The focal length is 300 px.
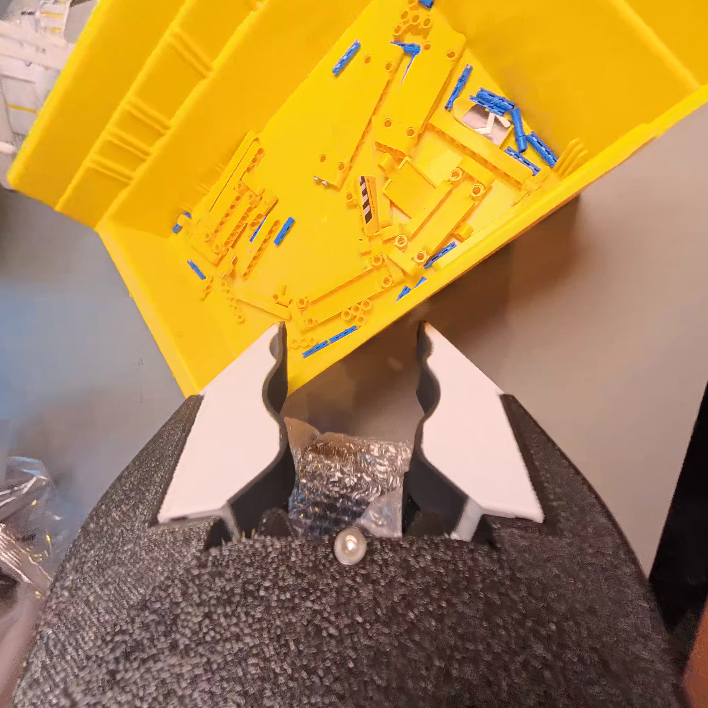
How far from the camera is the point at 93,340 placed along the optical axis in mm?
331

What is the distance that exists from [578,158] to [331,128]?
151mm

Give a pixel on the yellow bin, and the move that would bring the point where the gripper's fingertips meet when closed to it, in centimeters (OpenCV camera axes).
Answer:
[160,126], offset (-12.3, -13.1, 3.7)

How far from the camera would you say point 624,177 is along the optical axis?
161mm

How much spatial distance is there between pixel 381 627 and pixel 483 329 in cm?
17.8

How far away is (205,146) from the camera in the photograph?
0.211 meters

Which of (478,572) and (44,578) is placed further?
(44,578)

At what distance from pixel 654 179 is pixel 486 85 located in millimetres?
105

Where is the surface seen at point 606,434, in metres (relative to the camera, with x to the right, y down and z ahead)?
(0.147, 0.047, 0.173)

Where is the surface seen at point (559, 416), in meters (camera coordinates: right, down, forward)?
(0.125, 0.038, 0.181)

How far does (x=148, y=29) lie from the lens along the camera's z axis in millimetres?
152

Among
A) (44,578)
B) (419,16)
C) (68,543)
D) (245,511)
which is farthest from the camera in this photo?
(68,543)

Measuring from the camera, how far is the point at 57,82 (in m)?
0.155

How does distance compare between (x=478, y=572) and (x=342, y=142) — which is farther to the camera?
(x=342, y=142)

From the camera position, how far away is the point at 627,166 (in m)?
0.160

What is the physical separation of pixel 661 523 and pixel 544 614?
0.199m

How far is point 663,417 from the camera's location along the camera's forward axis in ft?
0.535

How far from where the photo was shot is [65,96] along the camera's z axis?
158 millimetres

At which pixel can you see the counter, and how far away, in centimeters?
(574,306), 17.4 centimeters
